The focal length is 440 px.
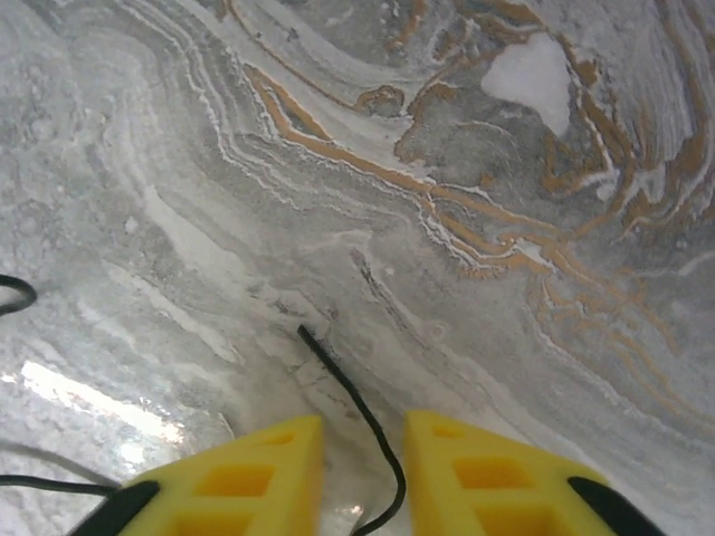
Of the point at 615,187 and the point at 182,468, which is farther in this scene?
the point at 615,187

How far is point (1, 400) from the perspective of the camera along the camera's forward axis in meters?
0.09

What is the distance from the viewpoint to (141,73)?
8.5 cm

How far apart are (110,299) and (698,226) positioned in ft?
0.43

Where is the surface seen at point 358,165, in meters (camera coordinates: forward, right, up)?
(0.091, 0.000, 0.021)

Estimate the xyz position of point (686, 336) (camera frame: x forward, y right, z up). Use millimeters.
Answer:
(102, 77, -16)

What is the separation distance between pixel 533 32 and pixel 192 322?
9.4 centimetres

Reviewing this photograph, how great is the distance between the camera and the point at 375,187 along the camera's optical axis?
0.300 ft

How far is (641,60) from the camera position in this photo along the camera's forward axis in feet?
0.31

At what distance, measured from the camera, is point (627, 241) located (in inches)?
3.89

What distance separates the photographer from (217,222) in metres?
0.09

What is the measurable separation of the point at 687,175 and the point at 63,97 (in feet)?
0.44

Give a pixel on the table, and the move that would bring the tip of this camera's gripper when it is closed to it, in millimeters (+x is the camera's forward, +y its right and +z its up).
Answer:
(469, 223), offset (1, 23, 45)

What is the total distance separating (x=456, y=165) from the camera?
3.66 inches

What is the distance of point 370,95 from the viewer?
0.09 meters

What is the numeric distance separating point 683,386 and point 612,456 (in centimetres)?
2.4

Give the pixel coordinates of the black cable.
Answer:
(344, 385)

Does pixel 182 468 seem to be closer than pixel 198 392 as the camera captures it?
Yes
